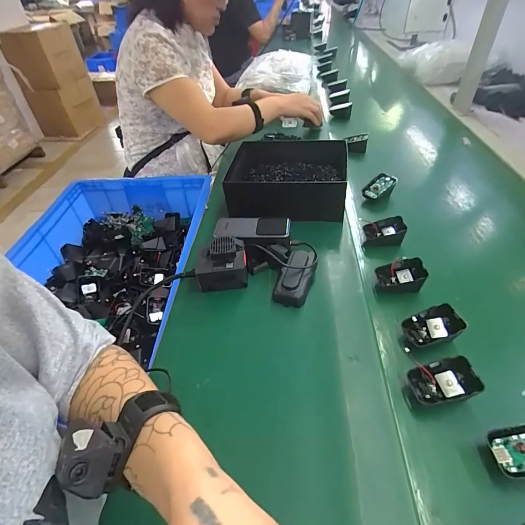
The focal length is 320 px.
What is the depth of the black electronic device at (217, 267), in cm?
50.8
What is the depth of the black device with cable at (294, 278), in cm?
49.5
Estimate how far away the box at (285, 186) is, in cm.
66.4
